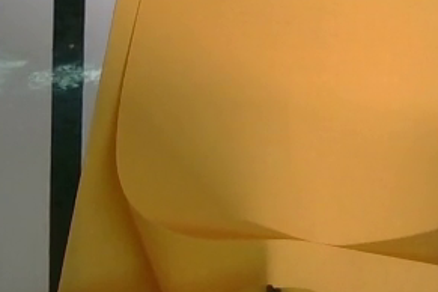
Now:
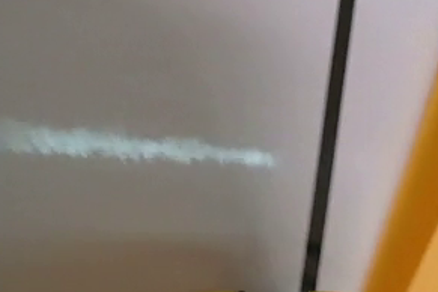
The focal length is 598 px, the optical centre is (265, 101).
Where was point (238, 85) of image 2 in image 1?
out of view
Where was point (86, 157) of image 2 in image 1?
out of view
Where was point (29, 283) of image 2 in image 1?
out of view
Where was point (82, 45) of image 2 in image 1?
out of view
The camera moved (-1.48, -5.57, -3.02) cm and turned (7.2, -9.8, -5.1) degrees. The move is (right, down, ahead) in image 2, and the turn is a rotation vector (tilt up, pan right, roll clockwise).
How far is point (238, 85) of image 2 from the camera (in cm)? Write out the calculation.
Match in image 1: out of view, so can't triangulate
Depth ≈ 9.3 cm
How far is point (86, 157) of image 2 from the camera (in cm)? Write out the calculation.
Match in image 1: out of view, so can't triangulate
Depth ≈ 8.0 cm
